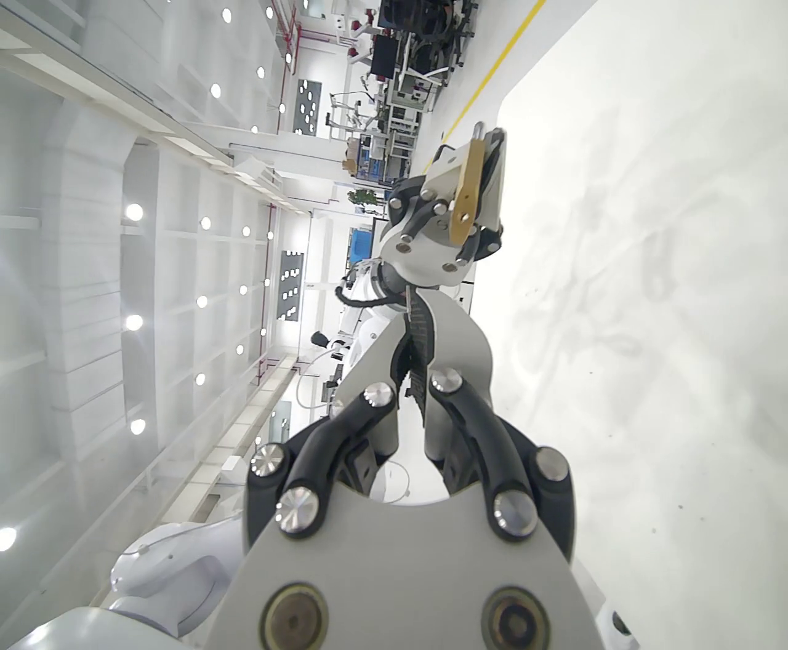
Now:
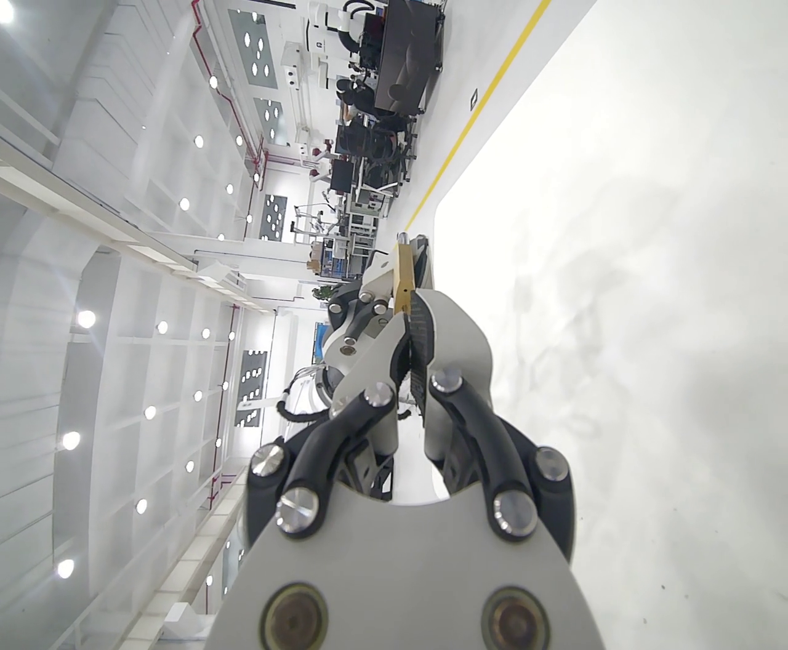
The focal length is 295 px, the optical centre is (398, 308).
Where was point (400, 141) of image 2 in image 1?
[456, 12]
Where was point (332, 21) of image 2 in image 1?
out of view
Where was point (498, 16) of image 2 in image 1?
out of view
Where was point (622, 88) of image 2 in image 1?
out of view
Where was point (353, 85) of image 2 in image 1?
out of view
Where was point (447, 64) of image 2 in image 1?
out of view
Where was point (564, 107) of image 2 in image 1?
out of view
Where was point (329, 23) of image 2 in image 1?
out of view
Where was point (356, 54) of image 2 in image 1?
out of view
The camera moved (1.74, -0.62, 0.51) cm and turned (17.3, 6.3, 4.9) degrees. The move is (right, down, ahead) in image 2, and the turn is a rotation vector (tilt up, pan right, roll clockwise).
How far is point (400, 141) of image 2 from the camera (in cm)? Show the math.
Match in image 1: (456, 12)
Lens distortion: too large to triangulate
Depth by eye ≈ 420.5 cm
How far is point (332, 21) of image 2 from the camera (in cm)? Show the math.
Match in image 1: out of view, so can't triangulate
Depth by eye ≈ 304.2 cm
